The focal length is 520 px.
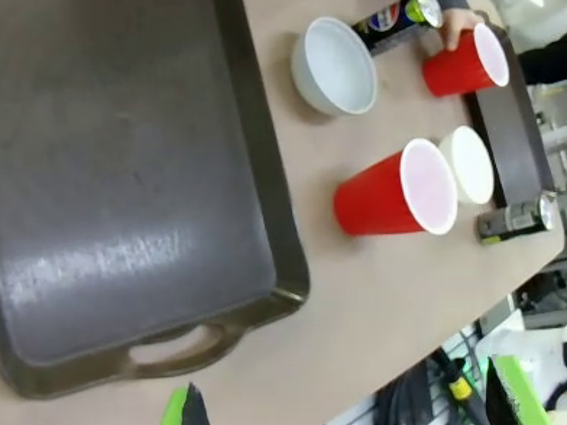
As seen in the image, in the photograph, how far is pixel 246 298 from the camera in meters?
0.46

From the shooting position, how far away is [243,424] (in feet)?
1.42

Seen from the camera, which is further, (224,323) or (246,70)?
(246,70)

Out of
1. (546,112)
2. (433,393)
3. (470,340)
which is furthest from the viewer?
(546,112)

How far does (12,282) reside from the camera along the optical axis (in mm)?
326

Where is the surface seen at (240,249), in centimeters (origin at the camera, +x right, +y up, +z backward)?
(-3.8, -3.3, -46.8)

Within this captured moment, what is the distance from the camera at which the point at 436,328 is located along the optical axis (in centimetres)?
65.7

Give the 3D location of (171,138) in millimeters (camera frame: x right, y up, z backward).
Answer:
(-96, 63, -438)

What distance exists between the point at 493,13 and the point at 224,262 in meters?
0.94

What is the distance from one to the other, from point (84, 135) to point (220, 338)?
0.19m

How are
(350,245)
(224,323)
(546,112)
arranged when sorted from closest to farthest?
1. (224,323)
2. (350,245)
3. (546,112)

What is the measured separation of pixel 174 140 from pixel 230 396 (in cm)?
22.3

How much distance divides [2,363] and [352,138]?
0.45 metres

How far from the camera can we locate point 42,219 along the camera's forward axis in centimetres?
35.0

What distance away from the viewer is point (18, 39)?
35.3cm

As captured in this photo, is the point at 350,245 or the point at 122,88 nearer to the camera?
the point at 122,88

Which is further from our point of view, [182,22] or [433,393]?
[433,393]

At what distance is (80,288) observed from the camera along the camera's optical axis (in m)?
0.36

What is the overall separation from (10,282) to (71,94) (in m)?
0.15

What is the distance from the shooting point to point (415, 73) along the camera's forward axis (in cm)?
75.1

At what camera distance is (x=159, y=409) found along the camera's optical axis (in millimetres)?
385

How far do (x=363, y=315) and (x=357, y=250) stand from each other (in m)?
0.07

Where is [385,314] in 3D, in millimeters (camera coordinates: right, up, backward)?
(117, -119, -592)
